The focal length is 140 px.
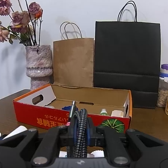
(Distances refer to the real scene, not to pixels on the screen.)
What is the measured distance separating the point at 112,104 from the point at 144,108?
0.426 ft

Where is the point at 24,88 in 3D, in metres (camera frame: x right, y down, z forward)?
(-0.375, 0.024, 0.811)

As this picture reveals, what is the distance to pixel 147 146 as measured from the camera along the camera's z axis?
0.071 m

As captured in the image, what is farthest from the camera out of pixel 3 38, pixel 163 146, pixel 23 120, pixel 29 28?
pixel 29 28

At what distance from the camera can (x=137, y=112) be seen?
0.461 m

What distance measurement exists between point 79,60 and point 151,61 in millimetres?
304

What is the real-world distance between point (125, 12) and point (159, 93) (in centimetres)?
38.4

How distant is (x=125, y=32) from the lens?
472 millimetres

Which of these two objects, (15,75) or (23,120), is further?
(15,75)

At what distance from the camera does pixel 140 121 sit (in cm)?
40.1

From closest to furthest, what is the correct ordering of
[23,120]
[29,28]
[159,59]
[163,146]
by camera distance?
1. [163,146]
2. [23,120]
3. [159,59]
4. [29,28]

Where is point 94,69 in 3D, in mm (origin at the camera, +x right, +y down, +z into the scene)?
(41, -55, 533)

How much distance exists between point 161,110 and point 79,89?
33.6cm

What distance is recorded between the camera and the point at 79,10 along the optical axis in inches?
23.84

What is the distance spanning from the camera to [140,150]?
0.061 meters

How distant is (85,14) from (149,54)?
1.166 feet

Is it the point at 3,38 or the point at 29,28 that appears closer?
the point at 3,38

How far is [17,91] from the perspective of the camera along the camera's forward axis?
834 millimetres

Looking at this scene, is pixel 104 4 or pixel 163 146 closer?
pixel 163 146

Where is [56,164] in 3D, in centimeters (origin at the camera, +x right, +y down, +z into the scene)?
(-1.2, 3.5, 5.1)

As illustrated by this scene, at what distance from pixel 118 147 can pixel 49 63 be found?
612 millimetres

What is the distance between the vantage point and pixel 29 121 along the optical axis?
369mm

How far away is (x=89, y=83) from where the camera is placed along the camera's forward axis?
0.590 m
